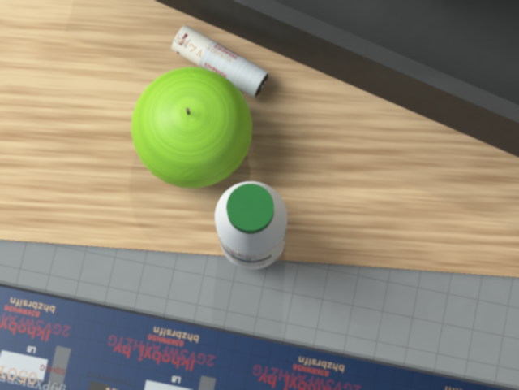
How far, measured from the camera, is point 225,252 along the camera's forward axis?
915 mm

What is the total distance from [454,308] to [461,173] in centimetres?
9.6

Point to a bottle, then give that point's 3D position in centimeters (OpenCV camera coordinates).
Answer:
[251,224], at (-0.5, 1.8, 82.7)

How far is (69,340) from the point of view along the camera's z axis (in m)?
1.538

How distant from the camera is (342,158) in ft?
3.108

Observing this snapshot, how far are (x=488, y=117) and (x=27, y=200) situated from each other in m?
0.328

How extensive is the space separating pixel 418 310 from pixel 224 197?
17.0 cm

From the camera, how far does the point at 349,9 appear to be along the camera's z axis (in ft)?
3.171

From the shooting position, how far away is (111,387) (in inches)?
60.10

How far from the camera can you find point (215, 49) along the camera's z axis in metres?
0.943

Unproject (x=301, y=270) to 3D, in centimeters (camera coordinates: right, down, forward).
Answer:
(2.9, 5.3, 93.4)

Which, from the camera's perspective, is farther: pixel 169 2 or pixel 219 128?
pixel 169 2

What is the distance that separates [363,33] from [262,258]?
19.1 centimetres

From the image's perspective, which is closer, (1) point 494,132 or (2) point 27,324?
(1) point 494,132

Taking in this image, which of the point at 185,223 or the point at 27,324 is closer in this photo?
the point at 185,223

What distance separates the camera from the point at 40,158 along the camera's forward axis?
0.949 m

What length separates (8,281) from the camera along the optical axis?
36.78 inches

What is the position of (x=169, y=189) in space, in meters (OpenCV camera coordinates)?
(-0.064, -0.004, 0.944)
